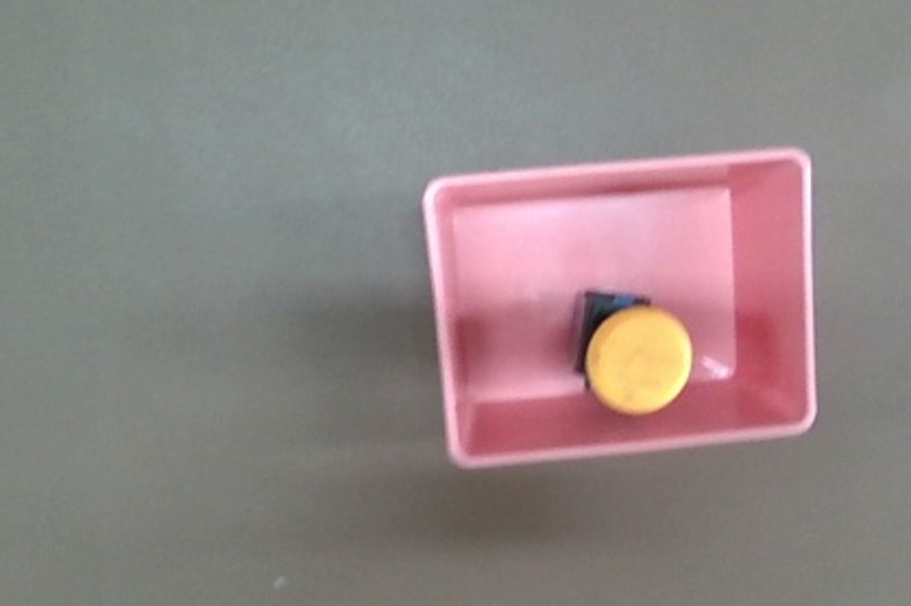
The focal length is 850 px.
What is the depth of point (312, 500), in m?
0.396
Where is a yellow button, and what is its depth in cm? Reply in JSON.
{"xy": [639, 356], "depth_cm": 31.0}
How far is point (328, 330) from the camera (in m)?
0.382
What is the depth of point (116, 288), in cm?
37.2
